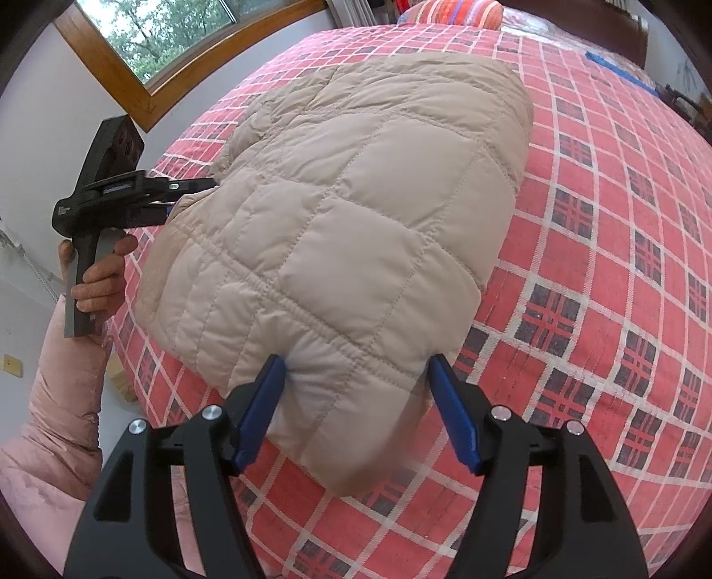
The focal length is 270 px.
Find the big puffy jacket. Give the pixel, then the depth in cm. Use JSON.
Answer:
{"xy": [356, 214], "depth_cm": 14.7}

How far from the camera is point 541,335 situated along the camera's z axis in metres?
0.16

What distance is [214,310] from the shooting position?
162mm

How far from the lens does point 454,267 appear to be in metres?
0.14

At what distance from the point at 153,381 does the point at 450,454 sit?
29.9 cm

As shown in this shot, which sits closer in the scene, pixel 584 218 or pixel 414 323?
pixel 414 323

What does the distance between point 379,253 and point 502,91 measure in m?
0.16

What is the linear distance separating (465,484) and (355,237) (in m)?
0.17

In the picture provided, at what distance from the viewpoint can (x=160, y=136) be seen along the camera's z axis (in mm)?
837

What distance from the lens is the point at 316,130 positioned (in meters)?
0.19

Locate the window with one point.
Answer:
(147, 40)

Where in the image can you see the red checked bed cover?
(600, 290)

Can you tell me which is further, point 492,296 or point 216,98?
point 216,98

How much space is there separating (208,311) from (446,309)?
0.15 metres

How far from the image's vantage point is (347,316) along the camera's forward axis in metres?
0.14

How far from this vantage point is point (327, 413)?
0.450ft

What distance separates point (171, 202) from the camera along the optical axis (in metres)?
0.20

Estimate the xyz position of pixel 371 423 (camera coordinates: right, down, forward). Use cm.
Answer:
(0.7, 6.7, 13.0)

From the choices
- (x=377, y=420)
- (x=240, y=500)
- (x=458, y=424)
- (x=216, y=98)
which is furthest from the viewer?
(x=216, y=98)

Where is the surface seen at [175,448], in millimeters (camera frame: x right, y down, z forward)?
(-57, 49, 62)
